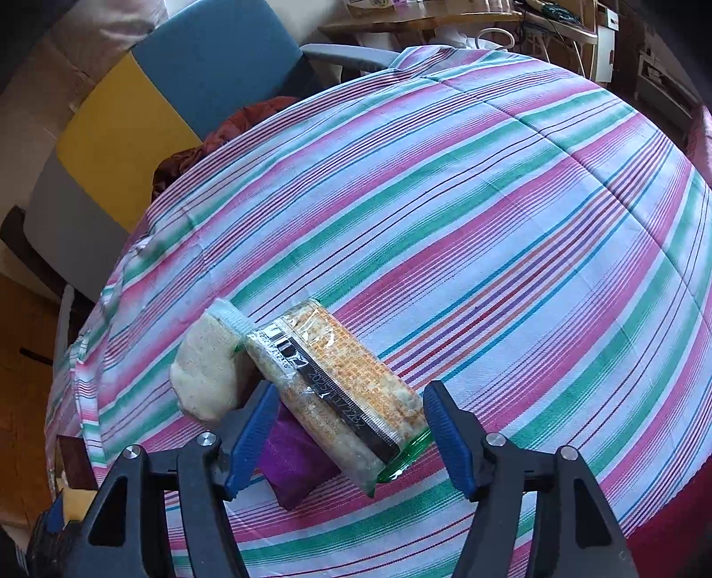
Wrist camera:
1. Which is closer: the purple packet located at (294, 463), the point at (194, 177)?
The purple packet located at (294, 463), by the look of it.
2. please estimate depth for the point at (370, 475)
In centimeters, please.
10.0 centimeters or so.
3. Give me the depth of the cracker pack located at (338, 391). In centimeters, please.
That's 12.1 centimeters.
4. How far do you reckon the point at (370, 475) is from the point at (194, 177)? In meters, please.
~0.357 meters
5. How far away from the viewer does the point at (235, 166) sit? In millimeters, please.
268 millimeters, roughly.
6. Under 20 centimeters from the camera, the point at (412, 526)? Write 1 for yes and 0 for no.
1
